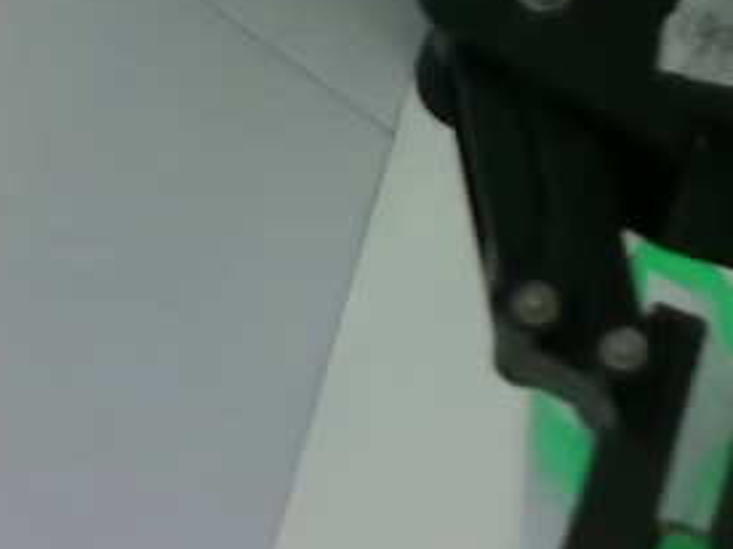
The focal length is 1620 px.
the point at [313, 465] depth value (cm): 65.8
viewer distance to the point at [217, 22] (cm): 77.2
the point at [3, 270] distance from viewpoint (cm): 62.3
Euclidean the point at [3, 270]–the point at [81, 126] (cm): 8.8
